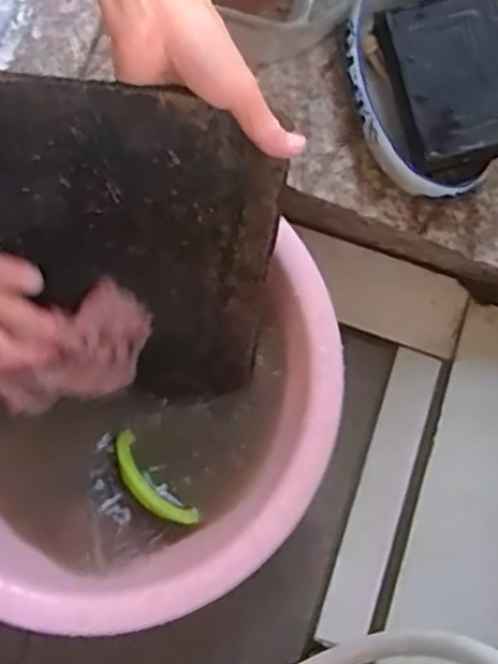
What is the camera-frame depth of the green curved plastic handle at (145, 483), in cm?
52.6
